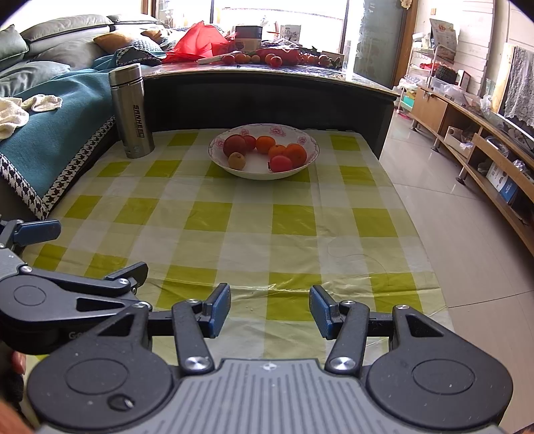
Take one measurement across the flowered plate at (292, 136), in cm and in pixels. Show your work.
Physical span ≈ 18.0 cm
Edge pixels: (208, 151), (318, 151)
Span in the image = 318 - 208 = 110 px
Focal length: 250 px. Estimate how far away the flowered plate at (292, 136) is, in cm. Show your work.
Distance = focal length × physical span / span in the image = 250 × 18.0 / 110 = 40.9 cm
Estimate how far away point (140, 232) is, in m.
0.297
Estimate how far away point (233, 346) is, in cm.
20.5
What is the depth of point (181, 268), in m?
0.264
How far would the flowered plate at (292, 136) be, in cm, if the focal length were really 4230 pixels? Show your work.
Distance = focal length × physical span / span in the image = 4230 × 18.0 / 110 = 692.2 cm
